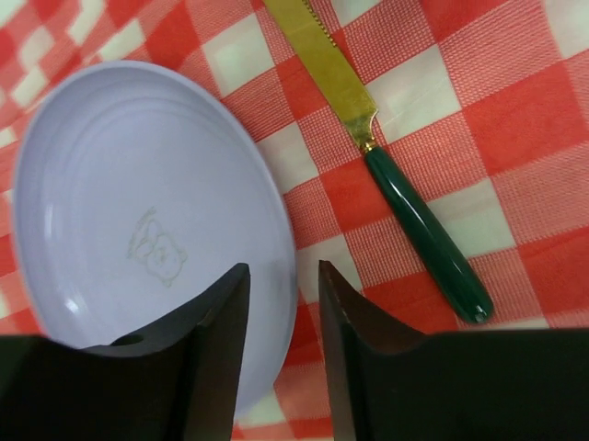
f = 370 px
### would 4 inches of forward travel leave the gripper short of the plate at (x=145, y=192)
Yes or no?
No

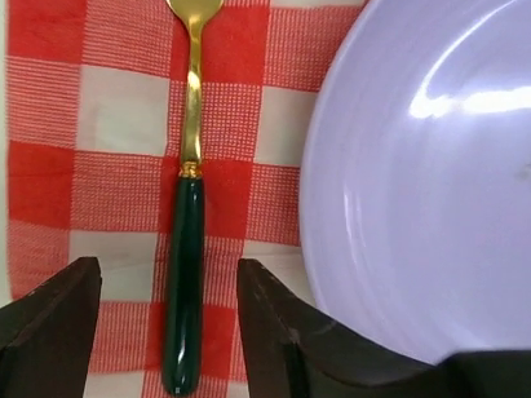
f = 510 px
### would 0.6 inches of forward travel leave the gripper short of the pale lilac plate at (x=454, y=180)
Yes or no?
Yes

